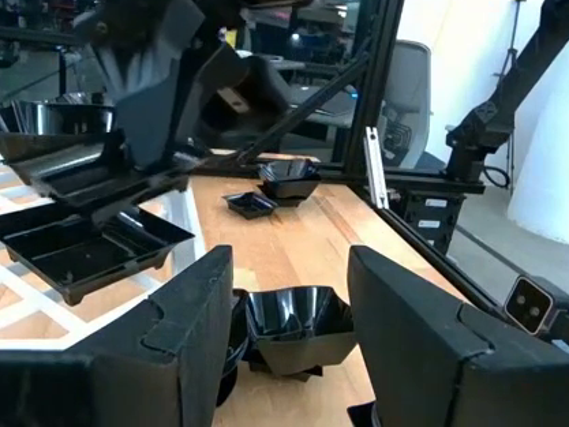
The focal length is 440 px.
end effector aim correction toward the plate at pixel (x=296, y=318):
0.024 meters to the right, then 0.160 meters down
fingertip advance needed to reach the plate at pixel (x=296, y=318):
0.193 meters
